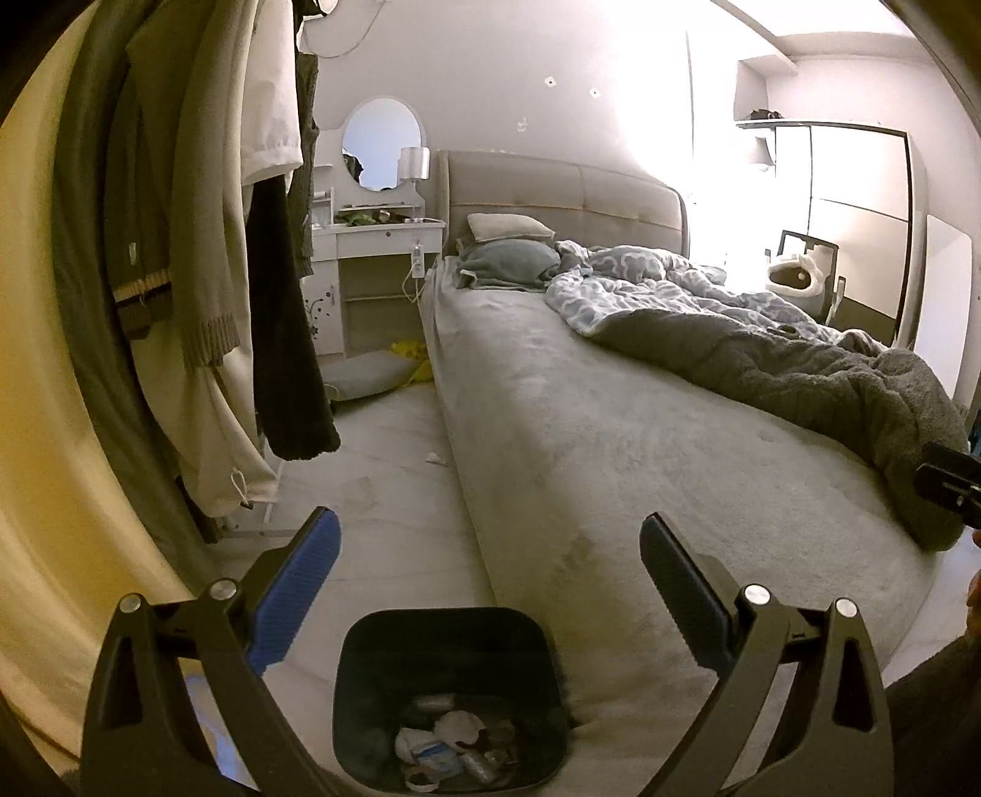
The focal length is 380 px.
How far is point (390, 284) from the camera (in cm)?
170.5
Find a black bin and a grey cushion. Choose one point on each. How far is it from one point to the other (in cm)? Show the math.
Black bin: pixel (400, 654), depth ≈ 32.3 cm
Grey cushion: pixel (519, 264), depth ≈ 128.8 cm
Gap in the image plane ≈ 79.2 cm
Depth gap = 128.8 - 32.3 = 96.5 cm
Straight-line distance = √(gap in the image plane² + depth gap²) = √(79.2² + 96.5²) = 124.8 cm
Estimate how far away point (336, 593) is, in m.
0.66
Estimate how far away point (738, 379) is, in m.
0.50
